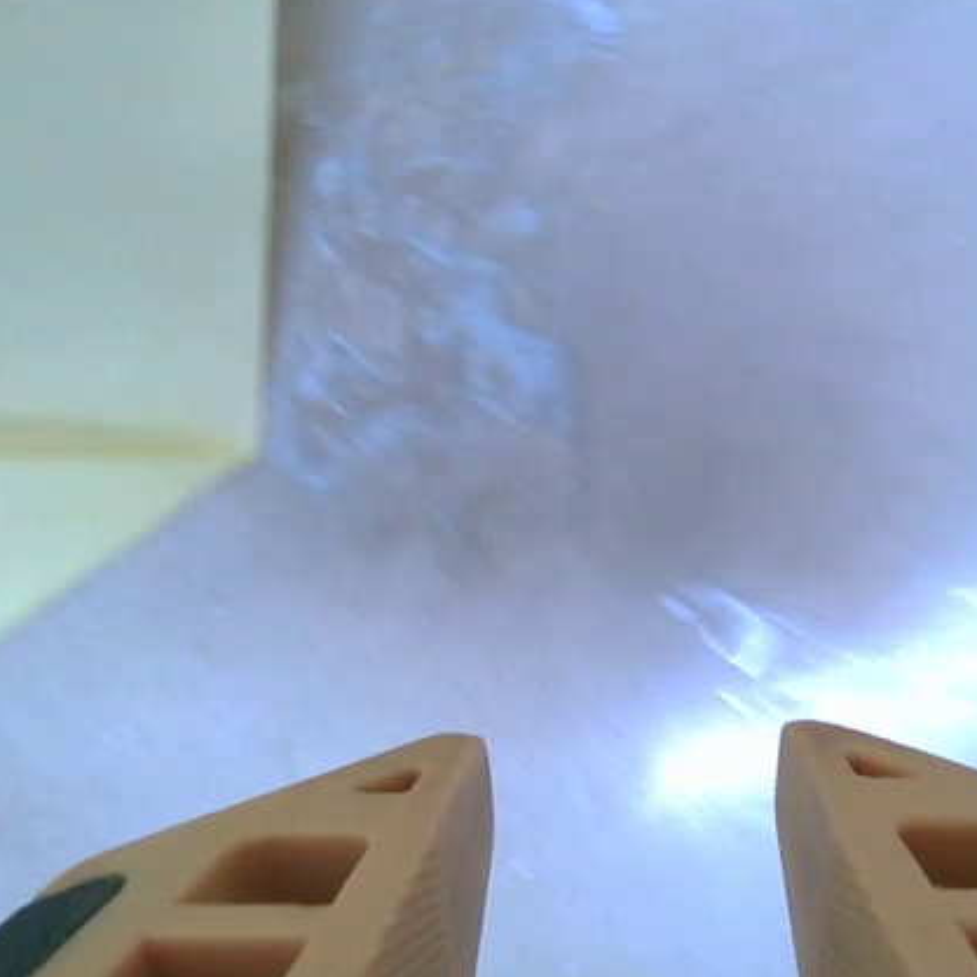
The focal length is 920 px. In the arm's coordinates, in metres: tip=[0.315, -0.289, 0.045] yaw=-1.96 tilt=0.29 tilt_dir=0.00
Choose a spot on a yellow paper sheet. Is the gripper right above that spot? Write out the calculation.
Yellow paper sheet: pixel (78, 22)
Going straight down, the gripper lands at: (651, 648)
Offset right in the image ≈ -0.073 m
Offset up in the image ≈ 0.080 m
Image right, in the arm's axes = (cos(yaw), sin(yaw)) = (cos(-1.96), sin(-1.96)) = (-0.379, -0.925)
Image up, in the arm's axes = (-sin(yaw), cos(yaw)) = (0.925, -0.379)
Move = offset right × image right + offset up × image up = -0.073 × (-0.379, -0.925) + 0.080 × (0.925, -0.379) = (0.102, 0.037) m
Goal = tip + move = (0.315, -0.289) + (0.102, 0.037) = (0.417, -0.252) m
Length of the move = √(0.102² + 0.037²) = 0.109 m
Lined up (within 0.02 m)? 0.109 ≥ 0.02, so no
